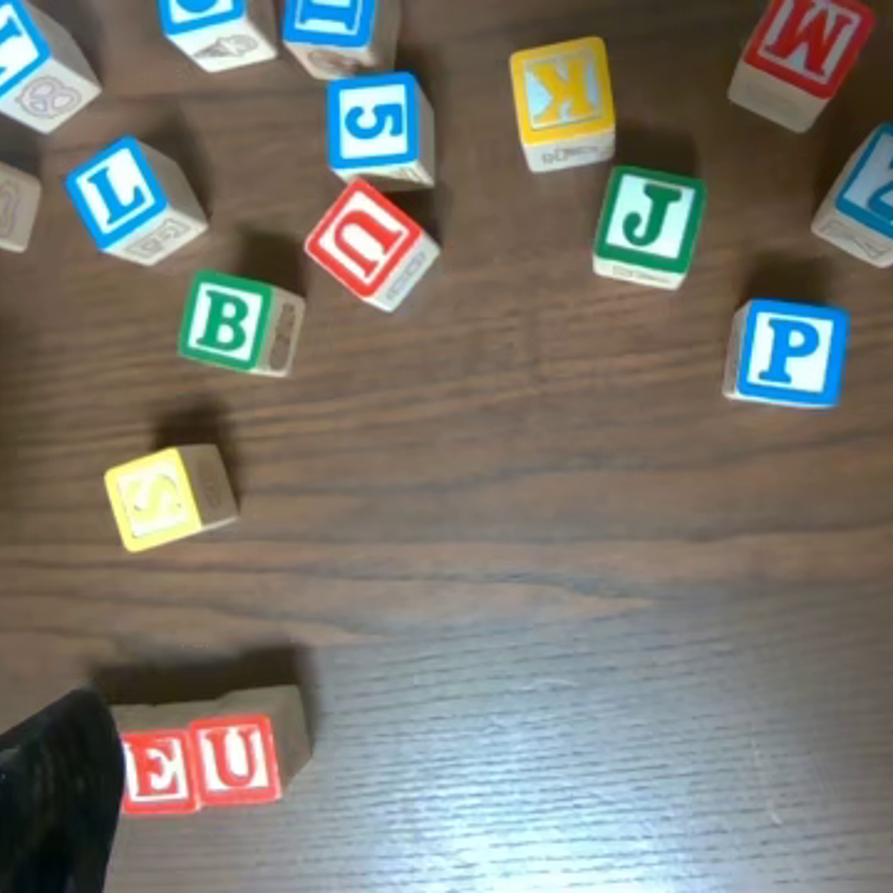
The width of the yellow-faced cube at pixel (x=172, y=494) is four centimetres.
The vector from the yellow block at pixel (x=561, y=70) to the yellow-faced cube at pixel (x=172, y=494) has a length of nineteen centimetres.
